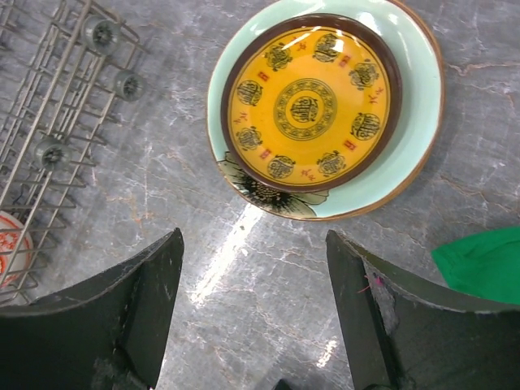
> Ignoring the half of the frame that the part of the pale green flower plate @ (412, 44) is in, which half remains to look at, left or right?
left
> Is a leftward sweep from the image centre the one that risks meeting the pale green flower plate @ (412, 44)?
no
